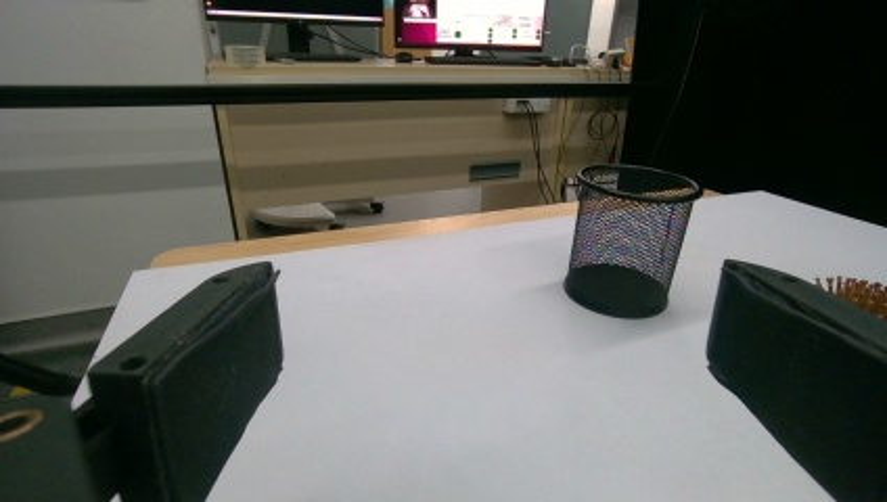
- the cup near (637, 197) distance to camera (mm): 304
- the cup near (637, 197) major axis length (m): 0.125
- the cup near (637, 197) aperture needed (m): 0.075
